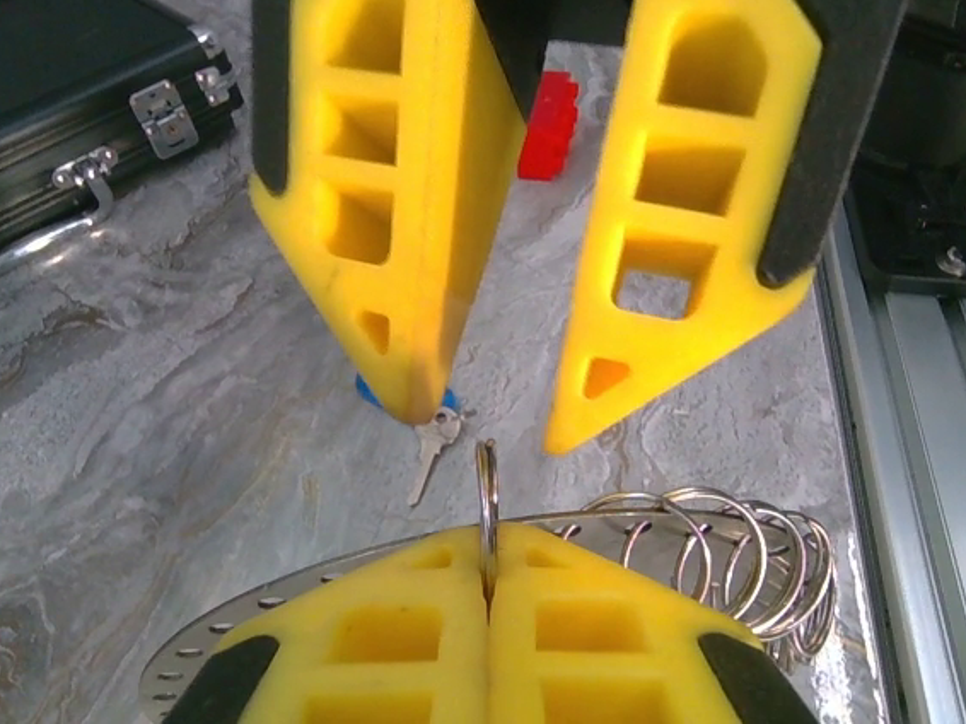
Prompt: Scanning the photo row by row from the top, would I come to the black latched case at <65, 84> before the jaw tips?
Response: yes

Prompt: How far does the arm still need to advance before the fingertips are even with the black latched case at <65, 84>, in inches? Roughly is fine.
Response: 12 in

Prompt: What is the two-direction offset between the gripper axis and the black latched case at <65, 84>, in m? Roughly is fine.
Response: left by 0.23 m, up by 0.03 m

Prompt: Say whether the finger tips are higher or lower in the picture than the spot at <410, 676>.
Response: higher

